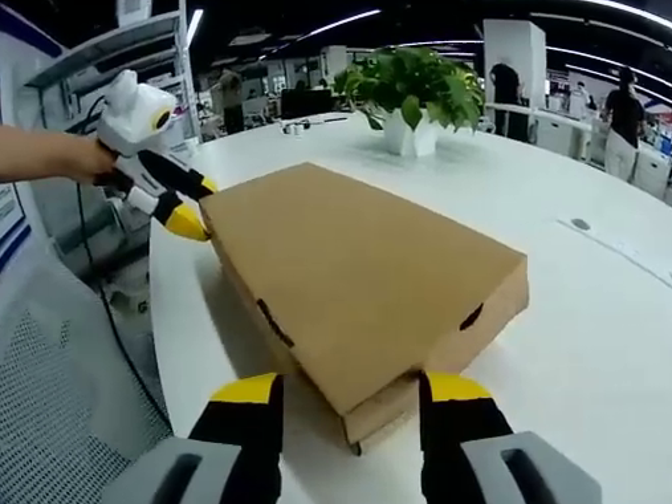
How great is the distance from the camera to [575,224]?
0.341 metres

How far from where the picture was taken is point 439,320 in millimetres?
121

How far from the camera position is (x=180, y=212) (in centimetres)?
24.0

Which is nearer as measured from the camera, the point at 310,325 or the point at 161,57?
the point at 310,325

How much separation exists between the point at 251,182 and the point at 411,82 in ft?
1.498

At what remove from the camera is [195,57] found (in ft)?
15.631

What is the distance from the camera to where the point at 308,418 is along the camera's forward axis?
0.578 ft

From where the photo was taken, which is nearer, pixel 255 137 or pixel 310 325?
pixel 310 325

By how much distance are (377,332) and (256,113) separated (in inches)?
237.81

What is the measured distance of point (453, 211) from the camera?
15.96 inches

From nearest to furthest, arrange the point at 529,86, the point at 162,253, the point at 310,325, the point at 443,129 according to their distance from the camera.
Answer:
the point at 310,325 → the point at 162,253 → the point at 443,129 → the point at 529,86

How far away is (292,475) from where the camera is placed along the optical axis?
13.9 cm

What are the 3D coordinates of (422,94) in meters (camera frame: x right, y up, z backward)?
(0.191, 0.356, -0.538)

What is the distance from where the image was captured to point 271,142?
1.032 meters

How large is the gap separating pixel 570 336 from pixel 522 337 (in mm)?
57

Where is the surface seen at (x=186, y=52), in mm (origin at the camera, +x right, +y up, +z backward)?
(-1163, 1517, -1496)

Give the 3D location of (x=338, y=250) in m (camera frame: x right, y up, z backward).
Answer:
(0.002, 0.001, -0.177)

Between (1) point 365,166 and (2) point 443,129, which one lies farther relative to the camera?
(2) point 443,129

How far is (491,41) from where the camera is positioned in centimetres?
358.3

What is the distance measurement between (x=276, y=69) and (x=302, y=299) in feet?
23.058

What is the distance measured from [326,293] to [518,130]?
16.313ft

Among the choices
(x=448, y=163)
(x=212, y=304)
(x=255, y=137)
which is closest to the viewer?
(x=212, y=304)

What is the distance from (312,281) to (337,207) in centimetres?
8.9
